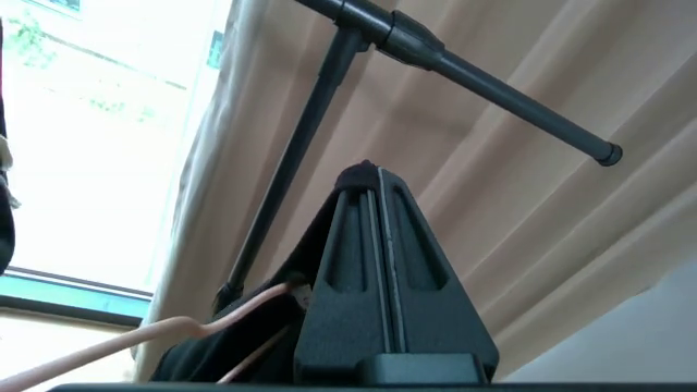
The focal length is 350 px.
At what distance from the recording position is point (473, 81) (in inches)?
11.59

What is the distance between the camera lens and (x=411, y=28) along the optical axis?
0.266 metres

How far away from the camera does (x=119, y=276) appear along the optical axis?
1121mm

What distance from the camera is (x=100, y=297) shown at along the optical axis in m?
1.067

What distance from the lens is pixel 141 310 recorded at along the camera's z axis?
109.4cm

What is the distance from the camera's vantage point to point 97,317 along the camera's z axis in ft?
3.443

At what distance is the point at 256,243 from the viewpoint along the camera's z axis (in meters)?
0.397

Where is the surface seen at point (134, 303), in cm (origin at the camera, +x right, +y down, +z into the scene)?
(-67.2, 33.3, 110.2)

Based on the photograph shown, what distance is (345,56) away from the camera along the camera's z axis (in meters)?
0.278

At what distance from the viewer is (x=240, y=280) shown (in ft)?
1.450

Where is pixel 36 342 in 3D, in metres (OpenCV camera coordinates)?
(-0.859, 0.399, 0.958)
